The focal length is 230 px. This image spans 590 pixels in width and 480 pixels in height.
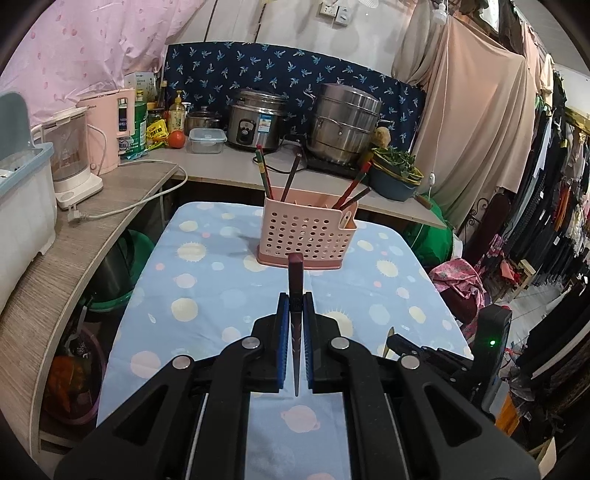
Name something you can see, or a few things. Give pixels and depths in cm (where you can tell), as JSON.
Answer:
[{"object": "kettle", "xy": [72, 155]}, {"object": "curved counter", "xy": [73, 236]}, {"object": "pink perforated utensil holder", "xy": [308, 233], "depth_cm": 42.3}, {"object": "rice cooker", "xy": [256, 120], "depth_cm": 80.8}, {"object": "steel steamer pot", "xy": [347, 122], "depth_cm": 76.3}, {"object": "table", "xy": [207, 295], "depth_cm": 36.3}]

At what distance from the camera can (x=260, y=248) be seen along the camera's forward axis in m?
0.449

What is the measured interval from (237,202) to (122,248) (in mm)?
414

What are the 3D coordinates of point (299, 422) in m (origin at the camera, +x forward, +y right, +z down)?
(0.228, 0.005, 0.242)

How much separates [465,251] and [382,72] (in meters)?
1.260

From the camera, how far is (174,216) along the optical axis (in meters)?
0.520

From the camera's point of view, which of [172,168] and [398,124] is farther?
[398,124]

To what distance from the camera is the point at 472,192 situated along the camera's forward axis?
1084mm

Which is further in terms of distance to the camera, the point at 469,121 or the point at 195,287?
the point at 469,121

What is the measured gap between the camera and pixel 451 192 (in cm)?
120.6

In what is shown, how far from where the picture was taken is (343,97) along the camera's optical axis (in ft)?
2.343

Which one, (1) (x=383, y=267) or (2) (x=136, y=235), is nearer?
(1) (x=383, y=267)

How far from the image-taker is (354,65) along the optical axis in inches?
35.28

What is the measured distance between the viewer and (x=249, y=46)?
0.805m

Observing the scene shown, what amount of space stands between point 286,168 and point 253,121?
246 mm

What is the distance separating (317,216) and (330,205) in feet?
0.244

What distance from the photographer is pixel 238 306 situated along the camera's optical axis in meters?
0.364

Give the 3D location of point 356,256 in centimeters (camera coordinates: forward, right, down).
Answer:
(54.8, 14.9, 4.1)
